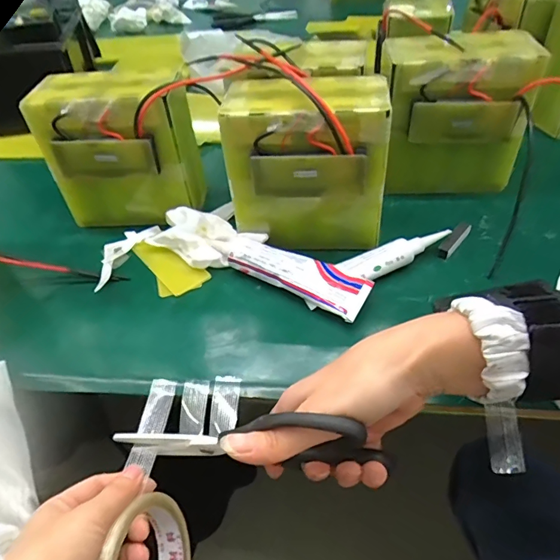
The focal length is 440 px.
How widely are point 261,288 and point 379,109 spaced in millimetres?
182

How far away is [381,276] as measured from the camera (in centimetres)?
40.6

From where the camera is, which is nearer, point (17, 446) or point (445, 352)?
point (445, 352)

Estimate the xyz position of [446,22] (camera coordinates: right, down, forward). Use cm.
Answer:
(18.1, -28.0, 48.3)

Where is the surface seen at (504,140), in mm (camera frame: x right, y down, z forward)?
(221, -137, 438)

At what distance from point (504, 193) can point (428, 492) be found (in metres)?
0.621

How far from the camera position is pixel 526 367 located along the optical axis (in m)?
0.223

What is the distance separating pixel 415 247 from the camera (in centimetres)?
41.1

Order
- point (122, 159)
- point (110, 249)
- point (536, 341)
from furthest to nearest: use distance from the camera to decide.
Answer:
point (110, 249)
point (122, 159)
point (536, 341)

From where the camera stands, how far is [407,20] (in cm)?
45.8

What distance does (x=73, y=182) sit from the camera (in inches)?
17.66

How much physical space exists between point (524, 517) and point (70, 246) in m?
0.555

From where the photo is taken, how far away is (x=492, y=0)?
0.550m

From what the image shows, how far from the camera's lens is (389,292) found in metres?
0.399

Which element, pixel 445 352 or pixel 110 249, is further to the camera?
pixel 110 249

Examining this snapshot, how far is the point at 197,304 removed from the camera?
0.405 m

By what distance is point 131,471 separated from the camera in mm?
296

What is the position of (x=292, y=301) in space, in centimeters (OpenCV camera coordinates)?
(1.2, 1.9, 39.8)

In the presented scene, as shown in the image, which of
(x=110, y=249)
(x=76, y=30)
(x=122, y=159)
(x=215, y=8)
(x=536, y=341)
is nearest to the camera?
(x=536, y=341)

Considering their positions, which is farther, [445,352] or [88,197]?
[88,197]

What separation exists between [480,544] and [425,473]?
1.241 feet

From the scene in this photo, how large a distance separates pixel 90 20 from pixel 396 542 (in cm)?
126.4

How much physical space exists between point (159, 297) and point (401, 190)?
288mm
